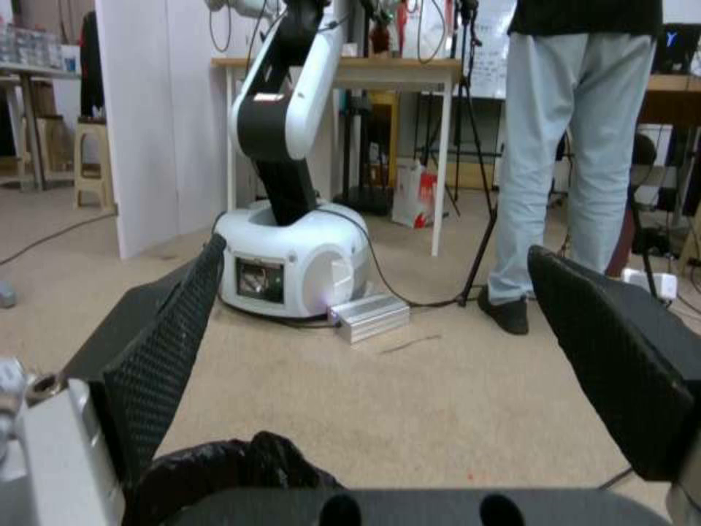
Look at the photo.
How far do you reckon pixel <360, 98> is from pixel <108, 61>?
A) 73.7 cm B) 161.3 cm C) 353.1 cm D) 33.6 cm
B)
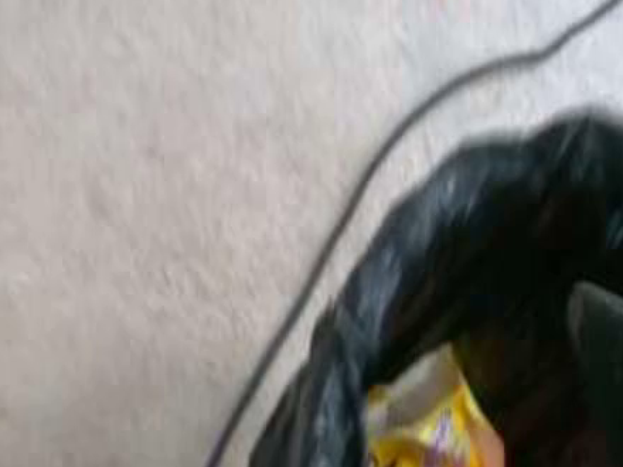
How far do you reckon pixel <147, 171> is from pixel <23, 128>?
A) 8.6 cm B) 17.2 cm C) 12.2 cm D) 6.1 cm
A)
